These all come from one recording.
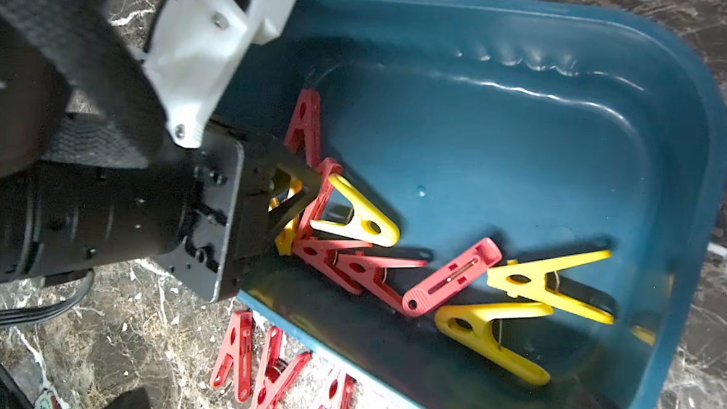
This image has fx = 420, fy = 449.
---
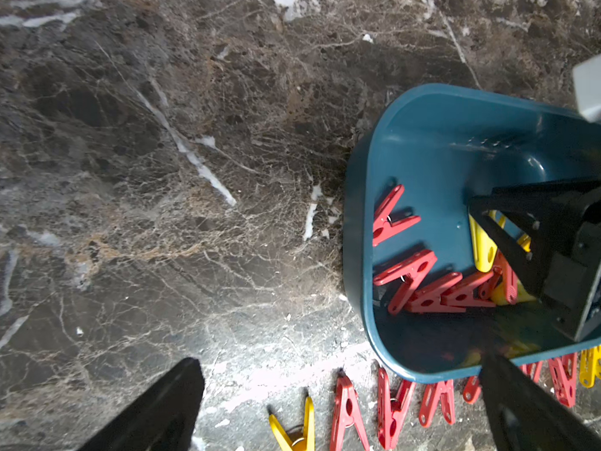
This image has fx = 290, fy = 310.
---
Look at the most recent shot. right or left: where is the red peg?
right
